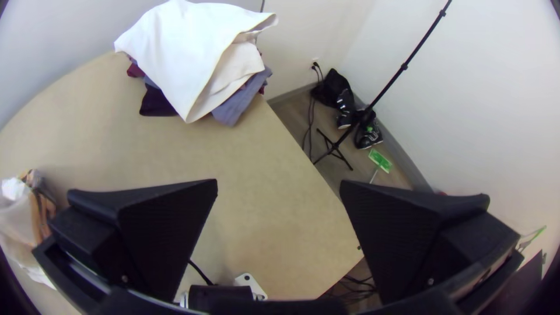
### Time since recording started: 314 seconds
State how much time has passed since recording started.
314 seconds have passed since recording started.

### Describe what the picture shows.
A wide-angle view past two black gripper fingers shows a pale tabletop with a pile of cloth on it, with a black stand and cables on the floor beside it.

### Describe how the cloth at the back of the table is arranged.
The cloth is stacked in a loosely folded pile.

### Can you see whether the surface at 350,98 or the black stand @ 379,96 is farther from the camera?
The surface at 350,98.

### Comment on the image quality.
Slightly soft, with wide-angle distortion.

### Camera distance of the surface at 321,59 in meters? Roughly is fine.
1.4 meters.

